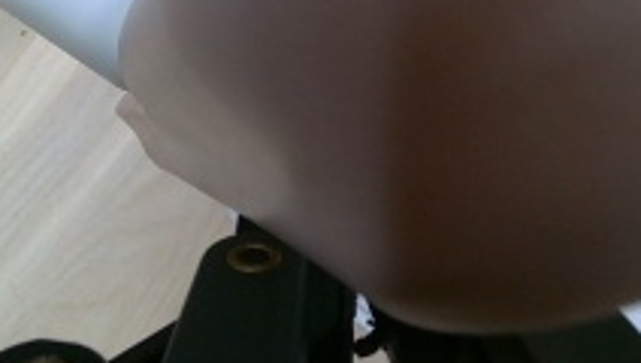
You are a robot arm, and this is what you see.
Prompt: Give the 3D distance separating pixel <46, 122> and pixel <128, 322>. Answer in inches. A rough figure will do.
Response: around 4 inches

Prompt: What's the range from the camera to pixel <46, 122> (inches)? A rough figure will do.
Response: around 12 inches

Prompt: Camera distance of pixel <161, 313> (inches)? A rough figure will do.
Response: around 11 inches

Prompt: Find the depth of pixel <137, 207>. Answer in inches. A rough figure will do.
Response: around 12 inches

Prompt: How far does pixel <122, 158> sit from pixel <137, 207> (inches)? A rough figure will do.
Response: around 1 inch

